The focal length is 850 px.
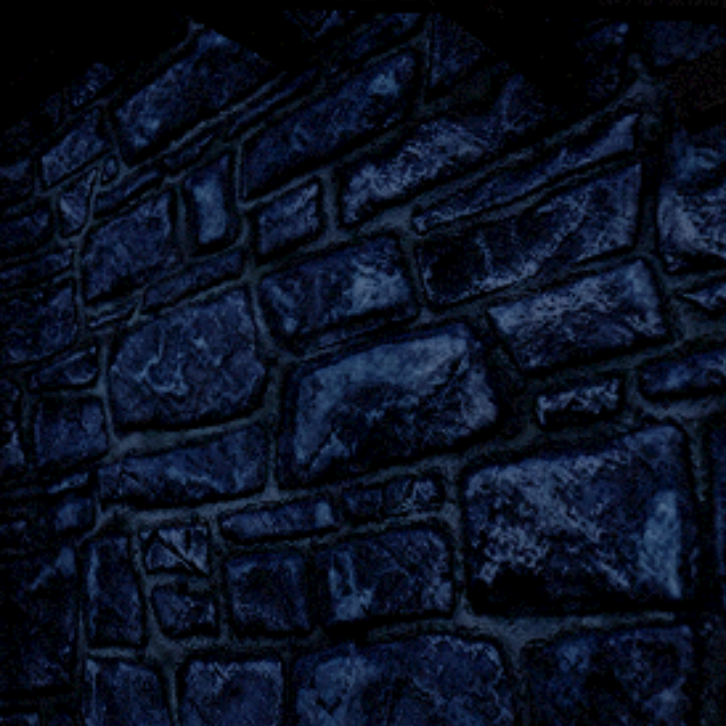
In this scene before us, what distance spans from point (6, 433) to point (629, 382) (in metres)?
3.90

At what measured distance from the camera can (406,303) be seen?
3.56m

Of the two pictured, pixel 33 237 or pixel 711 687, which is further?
pixel 33 237

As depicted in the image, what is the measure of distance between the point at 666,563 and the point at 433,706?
112 centimetres

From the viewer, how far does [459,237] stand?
11.3 feet

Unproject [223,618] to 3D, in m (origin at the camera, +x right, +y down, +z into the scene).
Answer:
(-0.67, 1.25, 4.02)

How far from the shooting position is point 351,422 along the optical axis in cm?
367

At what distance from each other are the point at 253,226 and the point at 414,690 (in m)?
2.28

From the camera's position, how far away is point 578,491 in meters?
2.98

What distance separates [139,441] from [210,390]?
0.61 metres

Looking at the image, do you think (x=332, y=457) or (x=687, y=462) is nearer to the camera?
(x=687, y=462)

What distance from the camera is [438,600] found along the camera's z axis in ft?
10.8

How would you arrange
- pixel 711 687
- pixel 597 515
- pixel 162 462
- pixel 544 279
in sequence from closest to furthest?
pixel 711 687 < pixel 597 515 < pixel 544 279 < pixel 162 462

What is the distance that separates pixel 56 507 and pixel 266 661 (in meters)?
1.87

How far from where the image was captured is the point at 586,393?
300 cm

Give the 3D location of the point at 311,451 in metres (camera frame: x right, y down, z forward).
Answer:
(-0.23, 0.41, 3.80)

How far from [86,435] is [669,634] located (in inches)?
135

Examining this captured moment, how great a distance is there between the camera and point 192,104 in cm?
460

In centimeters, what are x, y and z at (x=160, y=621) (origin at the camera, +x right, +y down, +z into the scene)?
(-104, 135, 431)

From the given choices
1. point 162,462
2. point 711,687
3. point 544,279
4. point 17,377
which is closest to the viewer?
point 711,687

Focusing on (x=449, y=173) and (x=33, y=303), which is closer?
(x=449, y=173)

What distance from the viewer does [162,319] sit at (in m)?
4.56

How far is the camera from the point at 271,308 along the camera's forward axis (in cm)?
406
